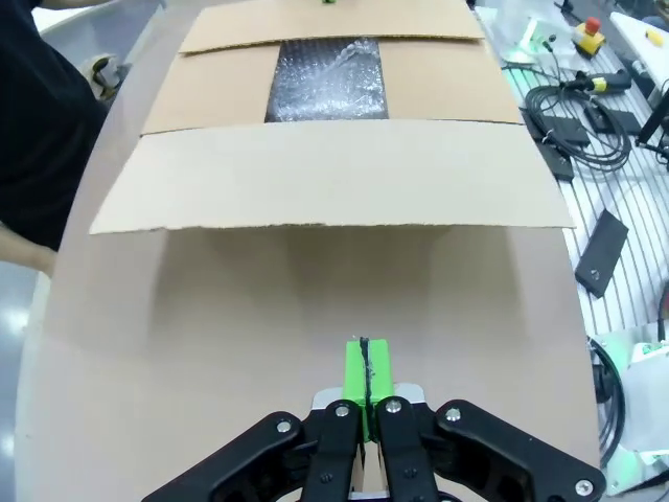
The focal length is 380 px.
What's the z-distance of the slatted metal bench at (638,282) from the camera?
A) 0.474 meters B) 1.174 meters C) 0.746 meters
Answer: A) 0.474 meters
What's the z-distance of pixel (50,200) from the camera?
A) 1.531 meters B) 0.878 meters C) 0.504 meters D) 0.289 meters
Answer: C) 0.504 meters
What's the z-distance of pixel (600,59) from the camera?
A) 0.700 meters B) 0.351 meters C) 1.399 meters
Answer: A) 0.700 meters
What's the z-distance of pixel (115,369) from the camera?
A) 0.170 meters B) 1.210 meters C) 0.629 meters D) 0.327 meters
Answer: D) 0.327 meters
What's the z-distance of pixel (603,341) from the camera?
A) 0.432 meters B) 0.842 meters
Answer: A) 0.432 meters
